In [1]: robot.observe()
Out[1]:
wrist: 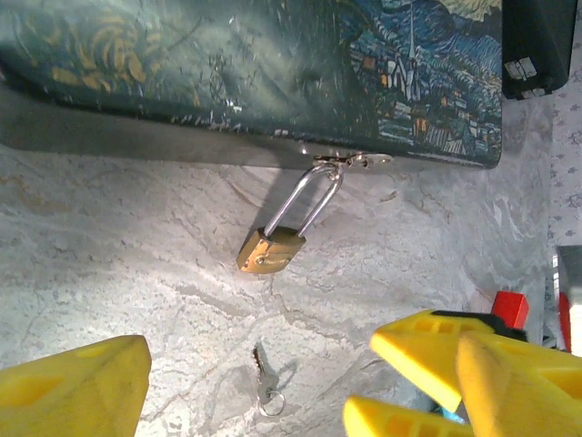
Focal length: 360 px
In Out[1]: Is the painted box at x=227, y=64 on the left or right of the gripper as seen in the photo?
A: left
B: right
A
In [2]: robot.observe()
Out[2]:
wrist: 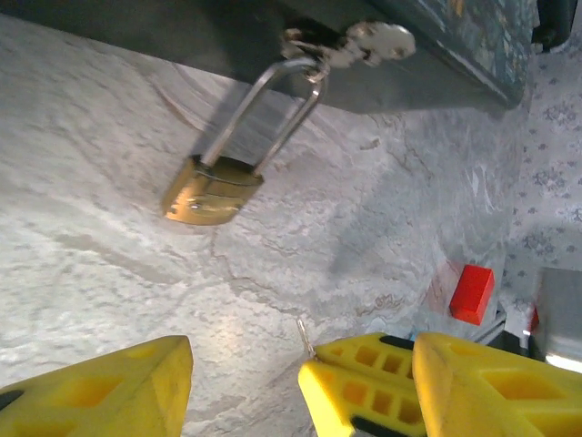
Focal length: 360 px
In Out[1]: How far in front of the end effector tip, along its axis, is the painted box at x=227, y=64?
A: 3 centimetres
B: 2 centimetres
A
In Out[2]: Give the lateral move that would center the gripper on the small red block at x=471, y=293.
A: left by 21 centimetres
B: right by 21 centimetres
B
